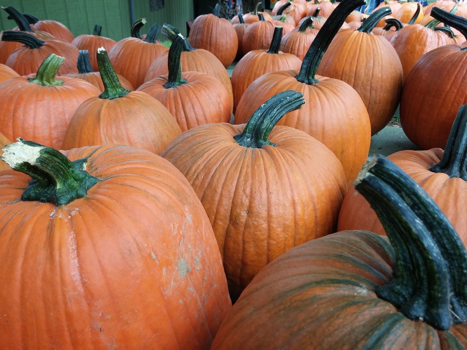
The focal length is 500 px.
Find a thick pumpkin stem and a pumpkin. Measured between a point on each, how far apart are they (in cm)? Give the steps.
Thick pumpkin stem: pixel (268, 119), depth ≈ 86.6 cm
Pumpkin: pixel (260, 186), depth ≈ 81.3 cm
Difference in the image plane ≈ 11.6 cm
Depth difference = 86.6 − 81.3 = 5.3 cm
Straight-line distance = √(difference in the image plane² + depth difference²) = √(11.6² + 5.3²) = 12.8 cm
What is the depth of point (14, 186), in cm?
64.3
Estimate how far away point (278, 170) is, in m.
0.82
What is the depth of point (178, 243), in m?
0.64
